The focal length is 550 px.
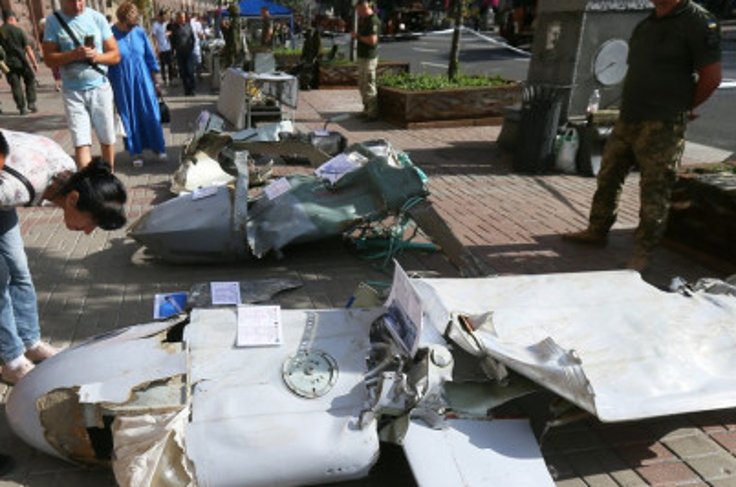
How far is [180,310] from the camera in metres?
2.75

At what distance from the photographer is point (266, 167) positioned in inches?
225

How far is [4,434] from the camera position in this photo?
7.59 feet

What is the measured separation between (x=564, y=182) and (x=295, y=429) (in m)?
5.51

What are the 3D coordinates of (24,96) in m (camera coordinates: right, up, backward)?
(-7.03, 3.02, -10.70)

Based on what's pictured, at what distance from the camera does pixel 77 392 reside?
1933mm

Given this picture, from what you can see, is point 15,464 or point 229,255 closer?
point 15,464

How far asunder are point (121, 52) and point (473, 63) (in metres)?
16.0

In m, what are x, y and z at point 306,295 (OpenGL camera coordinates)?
(-0.43, -0.36, -3.72)

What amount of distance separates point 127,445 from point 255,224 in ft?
7.74

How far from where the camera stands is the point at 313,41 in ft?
45.3

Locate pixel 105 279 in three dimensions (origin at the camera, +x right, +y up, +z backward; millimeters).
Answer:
(-1970, -267, -3893)

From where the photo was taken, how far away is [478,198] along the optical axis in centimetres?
600

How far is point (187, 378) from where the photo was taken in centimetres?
198

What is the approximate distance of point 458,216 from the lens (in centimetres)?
544

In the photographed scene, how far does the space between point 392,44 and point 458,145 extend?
23679 mm

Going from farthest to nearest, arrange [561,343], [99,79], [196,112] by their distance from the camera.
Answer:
[196,112] → [99,79] → [561,343]

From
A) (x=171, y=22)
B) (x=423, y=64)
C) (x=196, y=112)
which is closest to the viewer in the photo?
(x=196, y=112)

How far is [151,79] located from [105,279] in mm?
3877

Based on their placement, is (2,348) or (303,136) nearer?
(2,348)

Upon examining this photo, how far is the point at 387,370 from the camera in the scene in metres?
2.11

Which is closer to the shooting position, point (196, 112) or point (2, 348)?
point (2, 348)

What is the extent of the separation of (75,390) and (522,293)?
1954 mm
